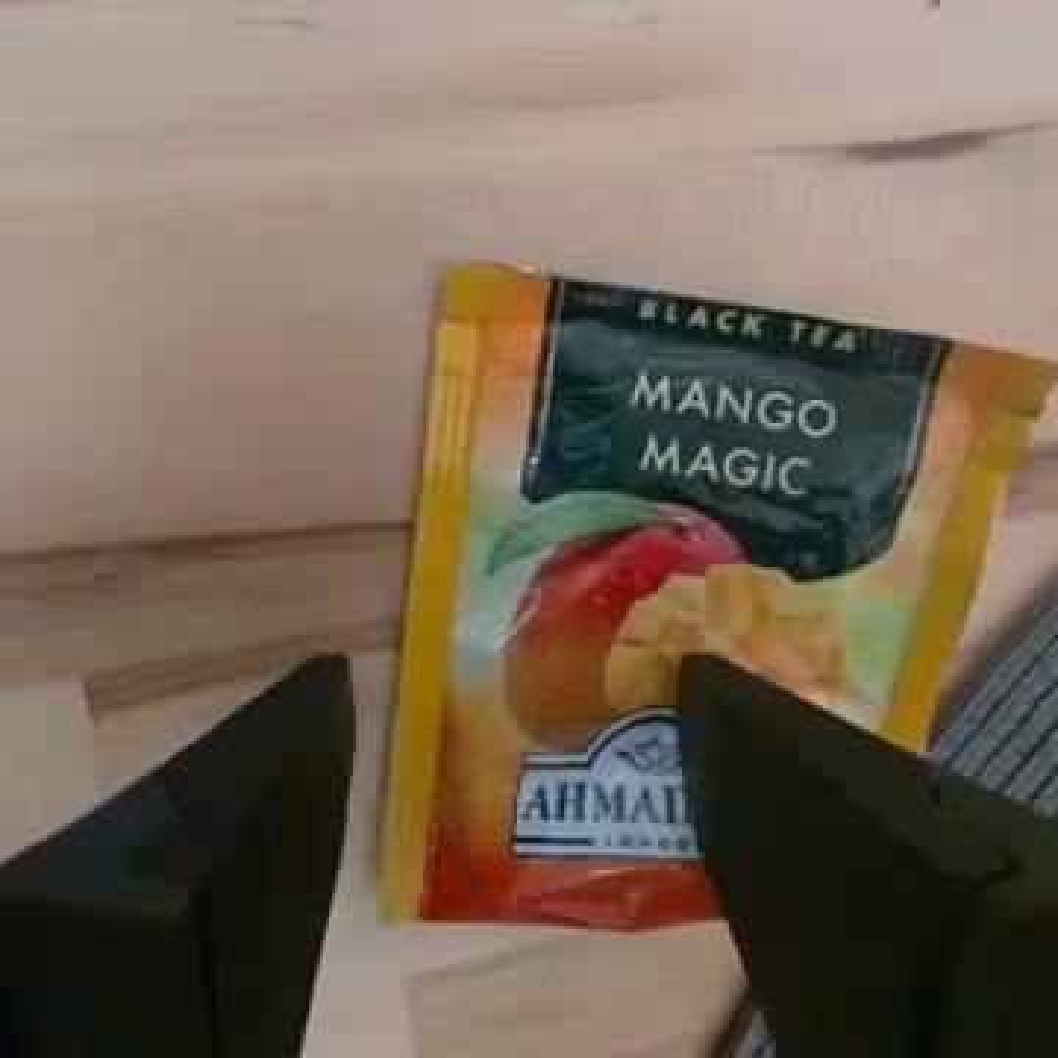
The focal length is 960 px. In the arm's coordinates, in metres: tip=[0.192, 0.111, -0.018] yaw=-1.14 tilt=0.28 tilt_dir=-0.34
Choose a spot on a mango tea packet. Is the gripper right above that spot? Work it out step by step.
Mango tea packet: pixel (689, 589)
Going straight down, the gripper lands at: (518, 703)
Error right in the picture ≈ 0.018 m
Error up in the picture ≈ 0.014 m
Picture right, in the arm's axes = (cos(yaw), sin(yaw)) = (cos(-1.14), sin(-1.14)) = (0.418, -0.909)
Picture up, in the arm's axes = (-sin(yaw), cos(yaw)) = (0.909, 0.418)
Move = error right · picture right + error up · picture up = 0.018 · (0.418, -0.909) + 0.014 · (0.909, 0.418) = (0.020, -0.011) m
New position = tip + move = (0.192, 0.111) + (0.020, -0.011) = (0.212, 0.100) m
Length of the move = √(0.020² + (-0.011)²) = 0.023 m
Lined up (within 0.02 m)? 0.023 ≥ 0.02, so no
